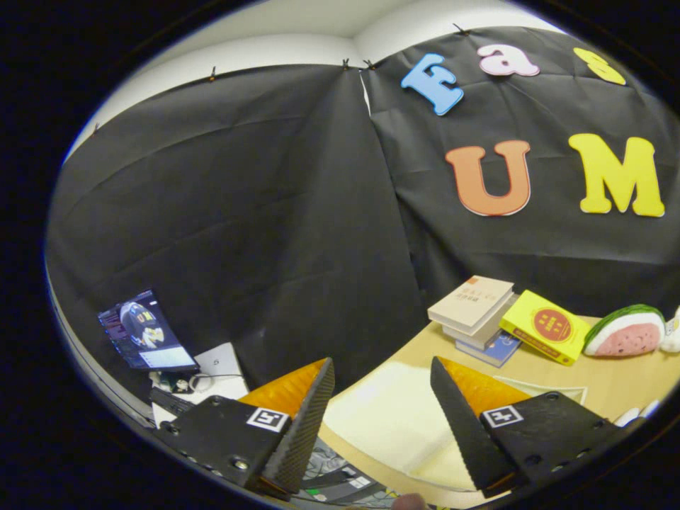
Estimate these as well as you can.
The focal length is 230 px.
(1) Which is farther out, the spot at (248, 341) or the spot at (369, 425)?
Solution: The spot at (248, 341)
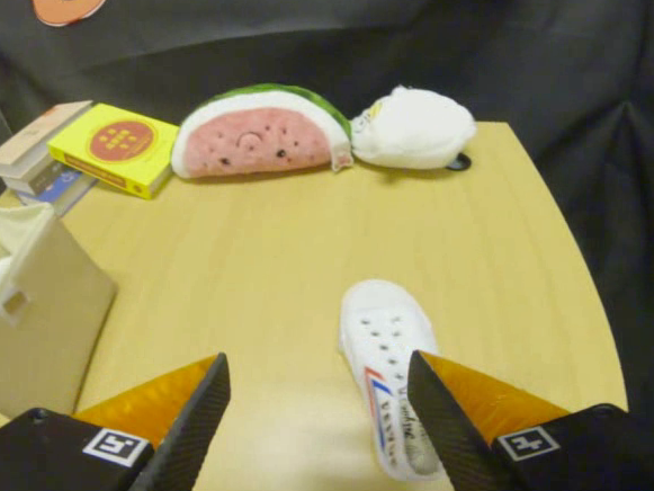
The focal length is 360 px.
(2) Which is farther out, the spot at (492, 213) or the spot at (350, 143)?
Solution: The spot at (350, 143)
